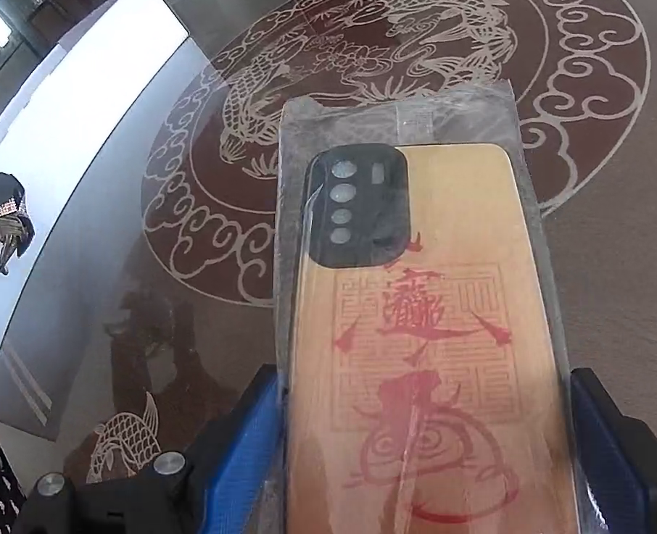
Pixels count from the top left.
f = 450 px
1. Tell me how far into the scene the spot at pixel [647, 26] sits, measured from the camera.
14.1 centimetres
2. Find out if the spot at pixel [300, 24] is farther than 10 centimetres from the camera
yep
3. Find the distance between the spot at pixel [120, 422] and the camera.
17.8 centimetres
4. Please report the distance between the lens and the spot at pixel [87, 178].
33.9 centimetres
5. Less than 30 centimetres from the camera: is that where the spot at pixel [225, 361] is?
yep
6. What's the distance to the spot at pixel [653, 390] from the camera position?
8.8 centimetres
